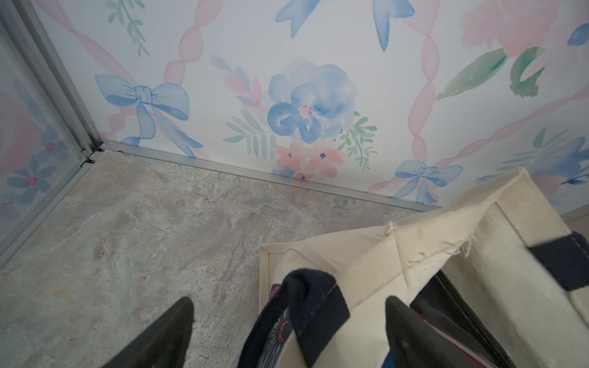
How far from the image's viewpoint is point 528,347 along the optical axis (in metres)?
0.179

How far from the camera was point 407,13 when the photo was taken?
0.260m

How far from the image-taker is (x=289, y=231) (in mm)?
361

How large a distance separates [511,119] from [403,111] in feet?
0.634

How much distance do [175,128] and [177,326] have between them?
0.378 metres

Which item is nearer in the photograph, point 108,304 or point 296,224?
point 108,304

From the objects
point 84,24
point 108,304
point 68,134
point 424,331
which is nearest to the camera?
point 424,331

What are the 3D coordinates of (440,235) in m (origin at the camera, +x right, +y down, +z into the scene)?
(0.111, 0.033, 0.152)

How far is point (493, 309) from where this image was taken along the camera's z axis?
19.9 cm

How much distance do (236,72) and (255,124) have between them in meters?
0.086

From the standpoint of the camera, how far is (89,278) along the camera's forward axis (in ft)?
0.832

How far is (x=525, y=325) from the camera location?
18.0 cm

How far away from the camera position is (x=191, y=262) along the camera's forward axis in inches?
11.55

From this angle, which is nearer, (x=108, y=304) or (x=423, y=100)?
(x=108, y=304)

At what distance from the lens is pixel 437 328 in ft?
0.657

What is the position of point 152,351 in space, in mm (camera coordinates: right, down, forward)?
(-45, 50, 67)

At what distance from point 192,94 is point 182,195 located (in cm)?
15.8
